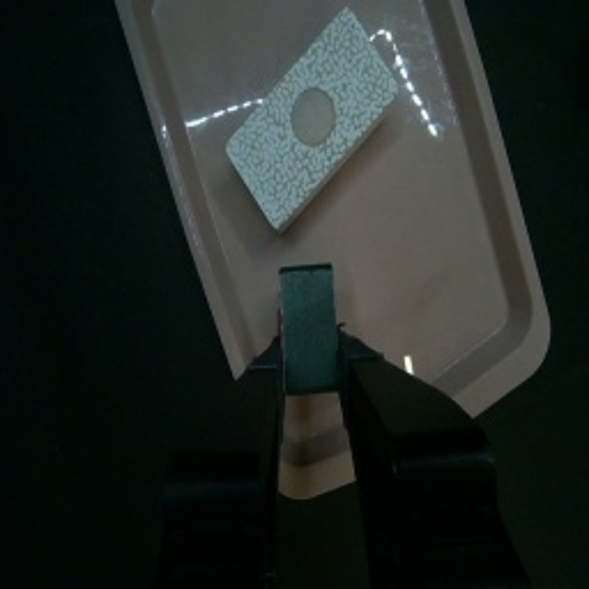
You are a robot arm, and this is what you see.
> How far from the camera would you say pixel x=389, y=123 is?
18.3 centimeters
> What's the camera's distance to pixel x=396, y=251?
18.6 centimeters
> Could you work out the distance between pixel x=389, y=123 and pixel x=396, y=251?
4.9 centimeters
